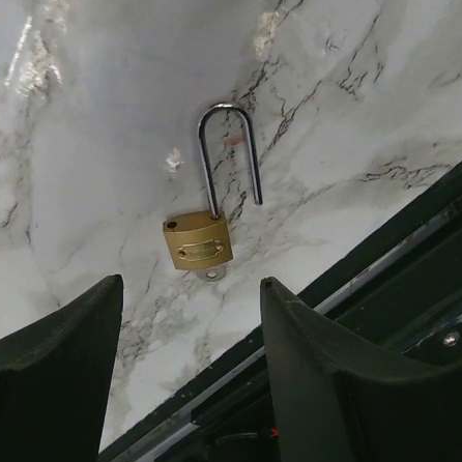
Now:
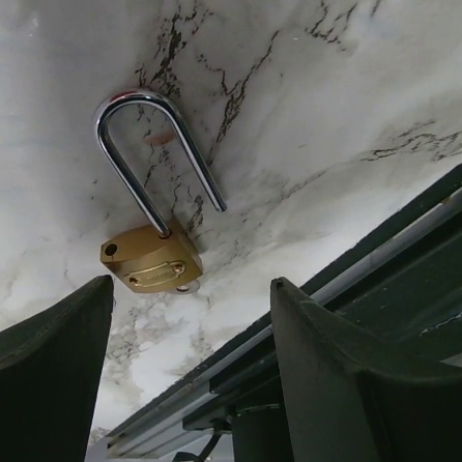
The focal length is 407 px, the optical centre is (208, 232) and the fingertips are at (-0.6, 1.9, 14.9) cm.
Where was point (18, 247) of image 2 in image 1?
[97, 216]
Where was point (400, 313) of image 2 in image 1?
[371, 337]
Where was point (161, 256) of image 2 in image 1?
[210, 232]
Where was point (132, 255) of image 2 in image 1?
[189, 229]
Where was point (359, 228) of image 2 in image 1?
[349, 240]
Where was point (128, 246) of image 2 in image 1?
[186, 223]
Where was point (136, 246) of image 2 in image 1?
[192, 223]
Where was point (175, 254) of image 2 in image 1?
[220, 233]
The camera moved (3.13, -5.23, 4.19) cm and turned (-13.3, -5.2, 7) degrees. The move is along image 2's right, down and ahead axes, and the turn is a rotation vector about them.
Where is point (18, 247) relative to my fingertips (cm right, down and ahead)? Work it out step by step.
Match in image 1: (97, 216)
Lens distortion: small
With the camera's turn undone = (97, 216) rotated by (13.3, 5.2, -7) degrees = (126, 132)
Parallax in y = 132 - 247 = -115 px
Pixels from centre = 132 - 232 = -100 px
Depth = (focal length * move down - pixels from centre * move ahead) / parallax = (407 * (-5.23) - (-100) * 4.19) / (-115) = (-2128.61 - (-419)) / (-115) = -1709.61 / (-115) = 14.9 cm
Right of the camera = (x - centre x) * depth / focal length = (18 - 208) * 14.9 / 407 = -7.0 cm
Down from the camera = (y - centre y) * depth / focal length = (247 - 232) * 14.9 / 407 = 0.5 cm
Offset = (right, down, depth) - fingertips = (-7.0, 0.5, 14.9) - (-0.6, 1.9, 14.9) = (-6.4, -1.4, 0.0) cm
Between the fingers? no
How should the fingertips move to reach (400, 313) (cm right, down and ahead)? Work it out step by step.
Match in image 1: (371, 337)
Lens distortion: small
With the camera's turn undone = (371, 337) rotated by (13.3, 5.2, -7) degrees = (417, 220)
Parallax in y = 220 - 313 = -93 px
Pixels from centre = 220 - 232 = -12 px
Depth = (focal length * move down - pixels from centre * move ahead) / parallax = (407 * (-5.23) - (-12) * 4.19) / (-93) = (-2128.61 - (-50.28)) / (-93) = -2078.33 / (-93) = 22.3 cm
Right of the camera = (x - centre x) * depth / focal length = (400 - 208) * 22.3 / 407 = 10.5 cm
Down from the camera = (y - centre y) * depth / focal length = (313 - 232) * 22.3 / 407 = 4.4 cm
Offset = (right, down, depth) - fingertips = (10.5, 4.4, 22.3) - (-0.6, 1.9, 14.9) = (11.1, 2.5, 7.4) cm
Between the fingers? no
